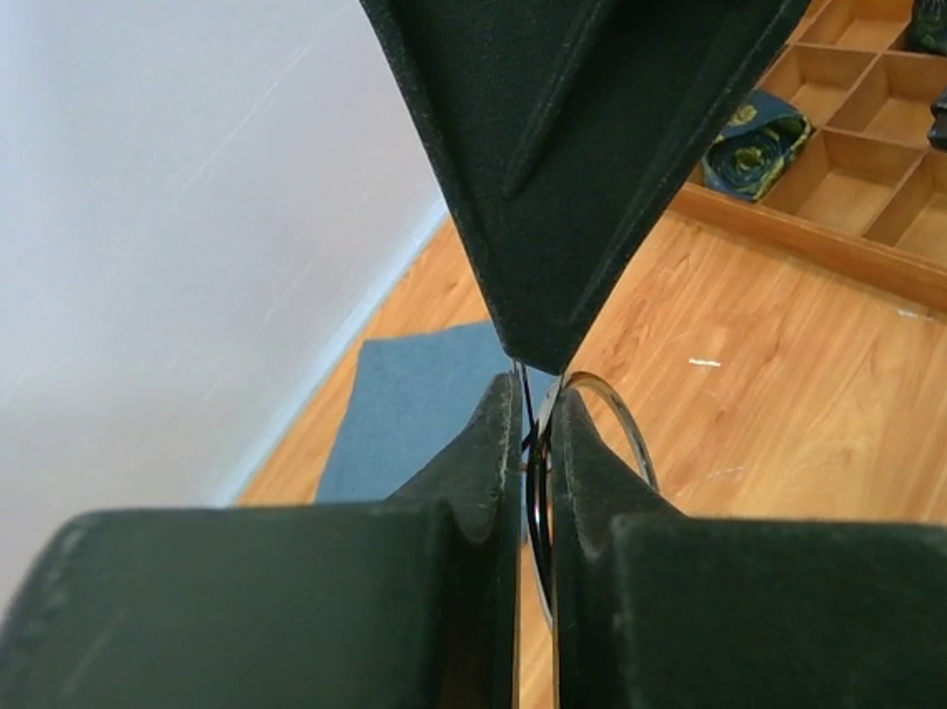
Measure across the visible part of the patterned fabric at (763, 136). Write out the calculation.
Physical size: about 8.3 cm
Opposite edges: (724, 192), (788, 103)
Apparent size = sqrt((788 - 724)^2 + (192 - 103)^2) = 110 px
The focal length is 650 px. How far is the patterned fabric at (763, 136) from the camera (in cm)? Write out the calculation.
Depth = focal length * physical size / apparent size = 650 * 8.3 / 110 = 49.0 cm
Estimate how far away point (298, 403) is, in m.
0.750
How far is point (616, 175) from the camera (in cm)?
10.6
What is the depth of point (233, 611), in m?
0.030
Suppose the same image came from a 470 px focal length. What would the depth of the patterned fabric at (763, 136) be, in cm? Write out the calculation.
Depth = focal length * physical size / apparent size = 470 * 8.3 / 110 = 35.5 cm
